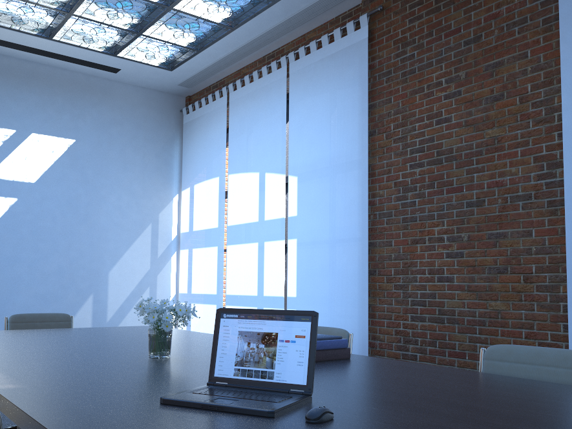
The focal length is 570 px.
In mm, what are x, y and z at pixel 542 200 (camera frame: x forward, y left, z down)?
(4084, -1813, -97)

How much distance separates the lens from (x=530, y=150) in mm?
4194

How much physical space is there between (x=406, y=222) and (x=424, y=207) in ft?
0.75

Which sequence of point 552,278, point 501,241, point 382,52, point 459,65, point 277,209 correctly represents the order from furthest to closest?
point 277,209
point 382,52
point 459,65
point 501,241
point 552,278

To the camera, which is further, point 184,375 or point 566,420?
point 184,375

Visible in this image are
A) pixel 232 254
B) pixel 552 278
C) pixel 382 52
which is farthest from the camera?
pixel 232 254

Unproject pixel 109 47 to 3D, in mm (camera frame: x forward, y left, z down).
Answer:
(6943, 2120, -2004)

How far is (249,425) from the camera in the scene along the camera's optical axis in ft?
4.77

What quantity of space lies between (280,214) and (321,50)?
5.89ft

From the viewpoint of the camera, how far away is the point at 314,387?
2.03 meters

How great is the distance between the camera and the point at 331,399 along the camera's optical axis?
181 cm

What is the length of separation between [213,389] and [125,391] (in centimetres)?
31

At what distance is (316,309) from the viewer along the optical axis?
5.78 m

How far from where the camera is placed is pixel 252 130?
6997mm

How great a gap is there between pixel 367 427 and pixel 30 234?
6.62 metres

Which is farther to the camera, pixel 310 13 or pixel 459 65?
pixel 310 13

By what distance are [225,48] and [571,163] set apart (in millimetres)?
4348

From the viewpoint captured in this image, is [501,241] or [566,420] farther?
[501,241]

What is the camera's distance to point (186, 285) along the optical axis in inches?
315

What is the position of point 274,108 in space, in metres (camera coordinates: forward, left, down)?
(6.67, 0.14, -1.22)

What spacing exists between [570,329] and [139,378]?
2915mm

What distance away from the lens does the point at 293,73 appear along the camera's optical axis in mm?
6427

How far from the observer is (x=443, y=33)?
4927mm
